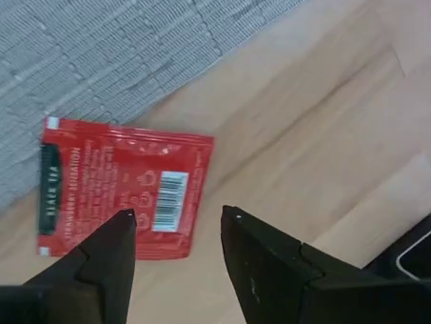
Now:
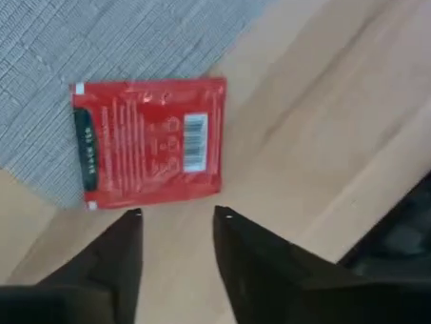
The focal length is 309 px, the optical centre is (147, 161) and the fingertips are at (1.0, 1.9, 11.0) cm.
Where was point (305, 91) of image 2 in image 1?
[271, 144]
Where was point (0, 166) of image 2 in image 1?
out of view
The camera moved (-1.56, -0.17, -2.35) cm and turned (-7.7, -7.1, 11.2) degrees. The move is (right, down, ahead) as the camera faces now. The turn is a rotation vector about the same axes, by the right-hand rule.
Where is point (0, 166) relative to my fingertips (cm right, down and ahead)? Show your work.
In image 1: out of view, so can't triangulate
Depth ≈ 14.9 cm
Right of the camera = (x - centre x) · depth / focal length = (0 - 147) · 14.9 / 309 = -7.1 cm
Down from the camera = (y - centre y) · depth / focal length = (166 - 161) · 14.9 / 309 = 0.2 cm
From the fingertips = (right, down, depth) - fingertips = (-7.1, 0.2, 14.9) - (1.0, 1.9, 11.0) = (-8.1, -1.7, 3.9) cm
Between the fingers? no
